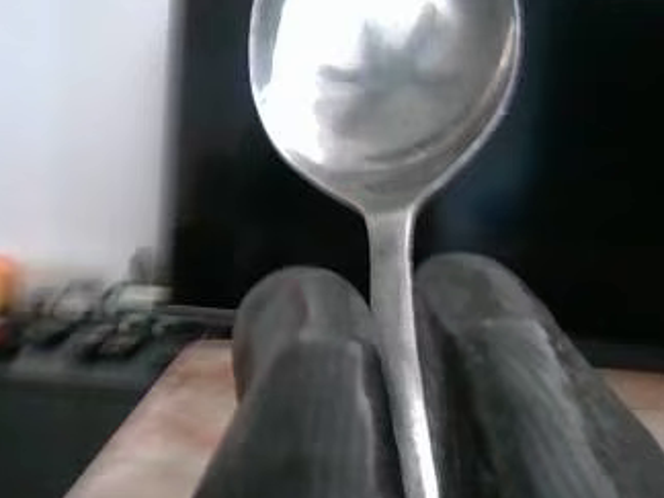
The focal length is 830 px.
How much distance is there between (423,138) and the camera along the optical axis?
113 mm

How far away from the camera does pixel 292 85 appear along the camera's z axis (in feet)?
0.39

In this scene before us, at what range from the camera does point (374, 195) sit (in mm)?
112

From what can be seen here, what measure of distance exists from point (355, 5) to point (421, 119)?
0.02m

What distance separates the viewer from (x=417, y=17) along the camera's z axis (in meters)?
0.12

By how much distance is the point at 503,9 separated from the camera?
11.5 centimetres

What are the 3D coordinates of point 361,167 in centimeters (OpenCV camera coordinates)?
(0.4, -1.1, 11.4)

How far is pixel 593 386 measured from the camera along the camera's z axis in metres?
0.07

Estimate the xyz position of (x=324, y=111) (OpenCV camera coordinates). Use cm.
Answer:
(-0.1, -1.9, 11.7)

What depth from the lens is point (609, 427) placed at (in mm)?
66

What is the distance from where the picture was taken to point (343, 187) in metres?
0.11

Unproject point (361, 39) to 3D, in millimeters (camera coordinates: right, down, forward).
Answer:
(4, -29, 117)

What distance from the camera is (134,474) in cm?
50.3
